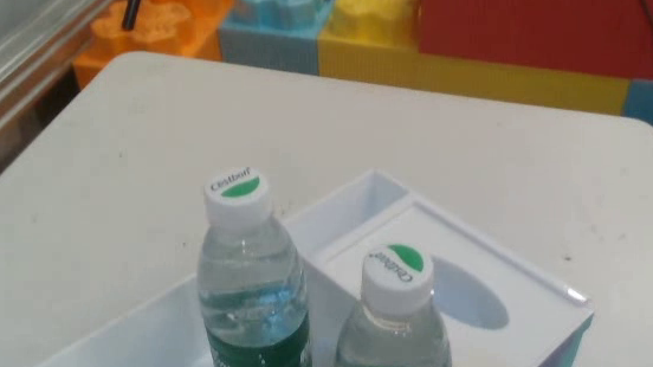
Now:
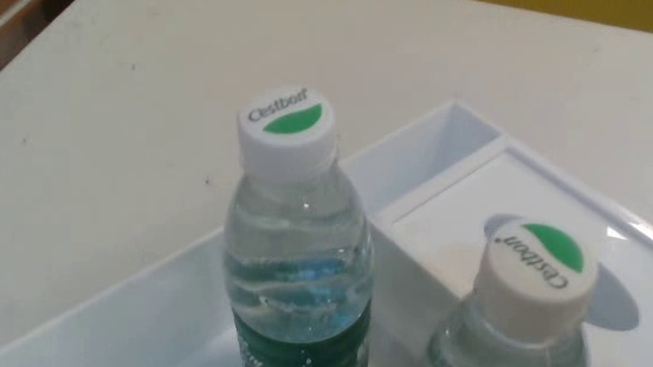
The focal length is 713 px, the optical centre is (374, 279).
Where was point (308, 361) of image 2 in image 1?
[262, 362]
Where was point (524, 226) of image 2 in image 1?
[388, 246]
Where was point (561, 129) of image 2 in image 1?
[470, 187]
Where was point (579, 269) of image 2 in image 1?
[420, 269]
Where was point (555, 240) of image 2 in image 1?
[407, 253]
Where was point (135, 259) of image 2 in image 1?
[129, 306]
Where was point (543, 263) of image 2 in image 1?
[398, 267]
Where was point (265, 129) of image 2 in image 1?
[222, 195]
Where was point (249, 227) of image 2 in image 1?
[214, 263]
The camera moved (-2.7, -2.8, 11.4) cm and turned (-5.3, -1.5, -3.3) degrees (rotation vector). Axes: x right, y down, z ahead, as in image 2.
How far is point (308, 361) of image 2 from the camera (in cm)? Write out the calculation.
Same point in image 1: (262, 362)
Lens distortion: small
Corrected for the turn = (262, 362) rotated by (5.3, 1.5, 3.3) degrees = (279, 290)
Shift in y = 290 − 361 = -71 px
Pixels from centre = 290 − 279 = 11 px
Depth = (focal length × move down − pixels from centre × move ahead) / shift = (713 × (-2.8) − 11 × 11.4) / (-71) = (-1996.4 − 125.4) / (-71) = -2121.8 / (-71) = 29.9 cm
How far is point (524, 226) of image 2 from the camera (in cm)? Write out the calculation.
Same point in image 1: (388, 246)
Lens distortion: small
Corrected for the turn = (388, 246) rotated by (5.3, 1.5, 3.3) degrees = (411, 181)
Shift in x = 411 − 524 = -113 px
Pixels from centre = 411 − 374 = 37 px
Depth = (focal length × move right − pixels from centre × move ahead) / shift = (713 × (-2.7) − 37 × 11.4) / (-113) = (-1925.1 − 421.8) / (-113) = -2346.9 / (-113) = 20.8 cm
